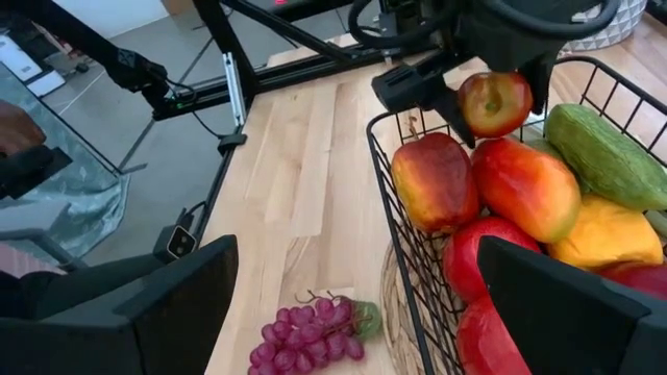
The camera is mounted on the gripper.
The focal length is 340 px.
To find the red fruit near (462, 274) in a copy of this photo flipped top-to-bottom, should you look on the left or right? right
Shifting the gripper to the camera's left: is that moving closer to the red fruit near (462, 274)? no
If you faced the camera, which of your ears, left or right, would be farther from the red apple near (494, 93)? right
